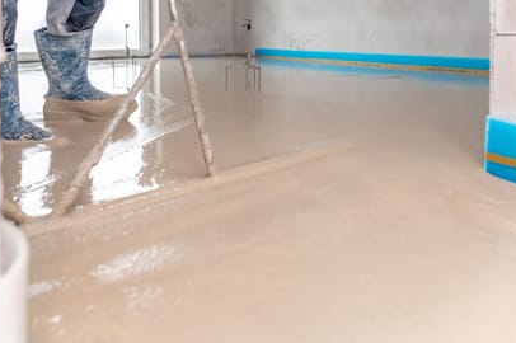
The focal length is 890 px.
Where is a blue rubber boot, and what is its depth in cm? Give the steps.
Position in the image: (73, 80)
Endpoints: (43, 28), (94, 121)
Apparent size = sqrt((94 - 43)^2 + (121 - 28)^2) = 106 px
Real size ≈ 42.3 cm
Depth = focal length * real size / apparent size = 890 * 42.3 / 106 = 355.2 cm
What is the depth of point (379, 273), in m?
2.437
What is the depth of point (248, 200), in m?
2.739
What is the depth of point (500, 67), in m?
2.880
